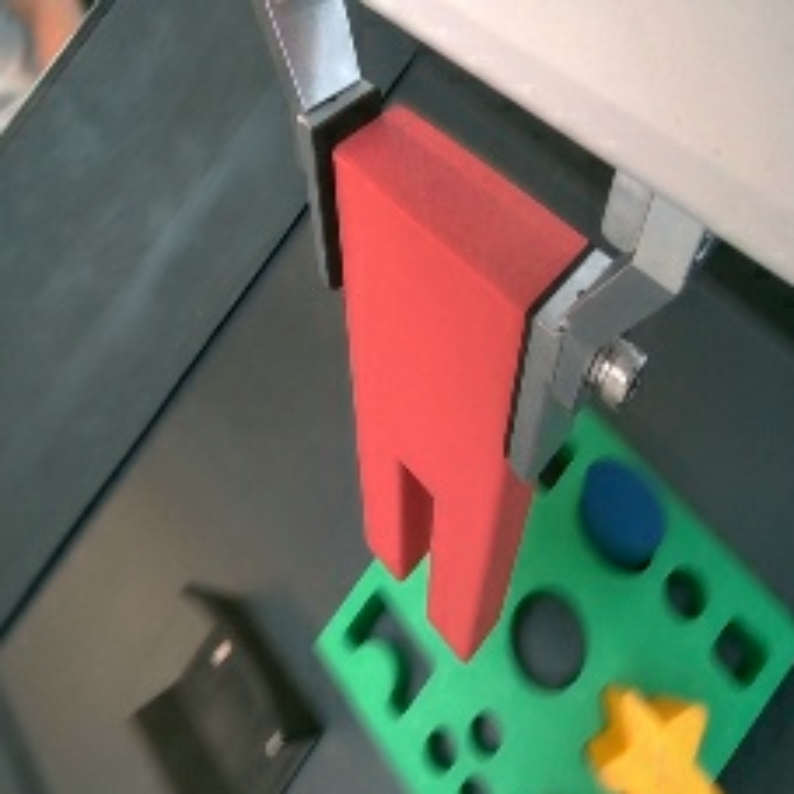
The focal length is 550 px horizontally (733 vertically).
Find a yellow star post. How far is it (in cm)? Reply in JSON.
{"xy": [645, 753], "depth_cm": 25.0}
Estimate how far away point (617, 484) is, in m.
0.328
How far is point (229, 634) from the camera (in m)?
0.414
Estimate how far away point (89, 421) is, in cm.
52.0
